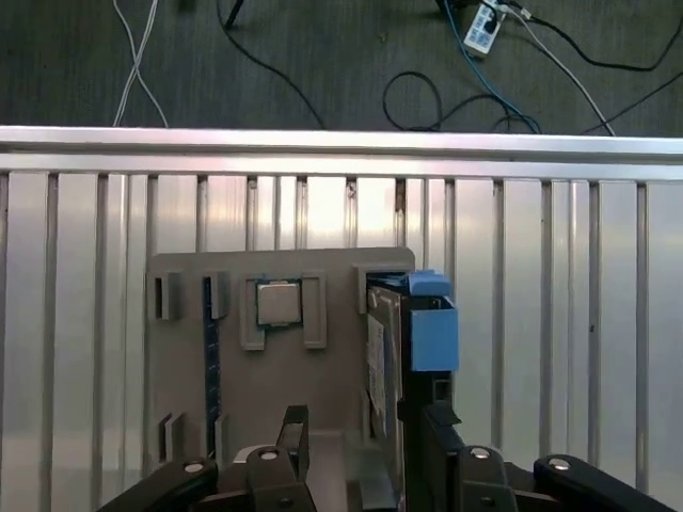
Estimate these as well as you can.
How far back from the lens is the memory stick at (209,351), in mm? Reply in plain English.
From the viewpoint of this photo, the memory stick at (209,351) is 308 millimeters away.
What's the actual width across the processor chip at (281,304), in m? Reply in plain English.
The real width of the processor chip at (281,304) is roughly 0.032 meters.
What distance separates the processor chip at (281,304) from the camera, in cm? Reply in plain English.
From the lens, the processor chip at (281,304) is about 32.0 centimeters away.
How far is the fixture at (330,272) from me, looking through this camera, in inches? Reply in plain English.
The camera sees the fixture at (330,272) at a depth of 13.0 inches.
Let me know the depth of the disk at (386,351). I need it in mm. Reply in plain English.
The disk at (386,351) is at a depth of 213 millimeters.
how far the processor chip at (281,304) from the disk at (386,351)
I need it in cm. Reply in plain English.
distance from the processor chip at (281,304) to the disk at (386,351) is roughly 12.7 centimeters
